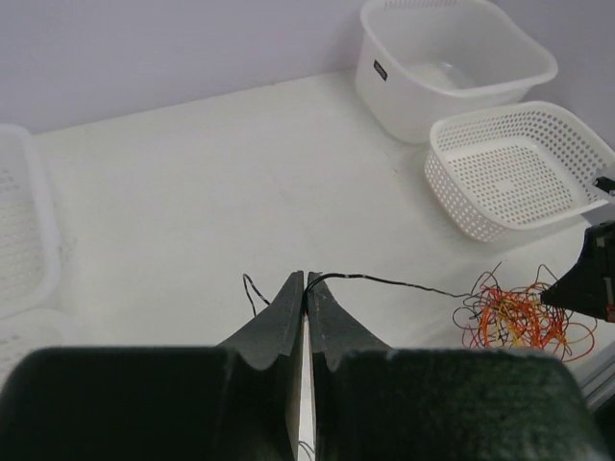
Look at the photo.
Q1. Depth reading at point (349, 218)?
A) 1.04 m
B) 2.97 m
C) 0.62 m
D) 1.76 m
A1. C

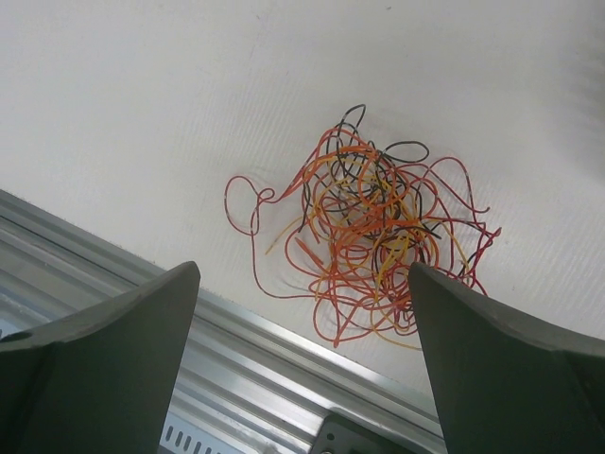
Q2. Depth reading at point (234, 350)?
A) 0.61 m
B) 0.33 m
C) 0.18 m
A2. B

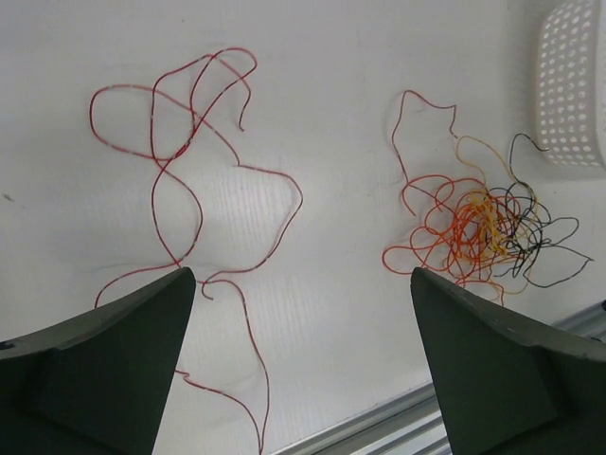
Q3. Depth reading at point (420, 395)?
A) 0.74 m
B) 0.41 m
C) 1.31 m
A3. B

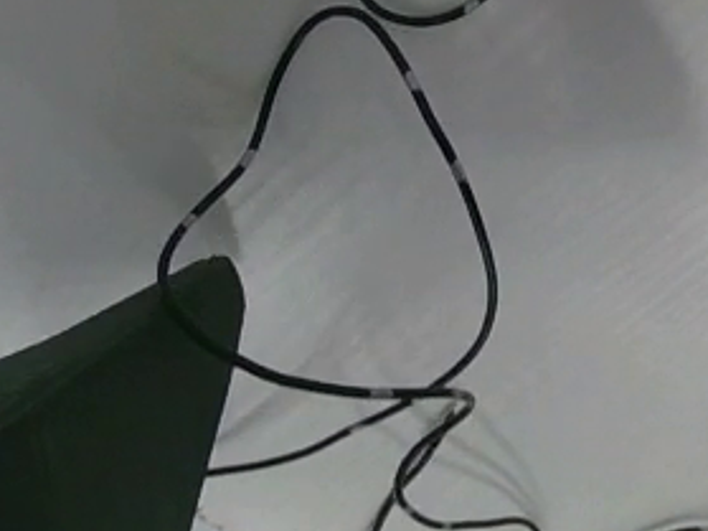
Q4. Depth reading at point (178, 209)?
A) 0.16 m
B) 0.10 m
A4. A

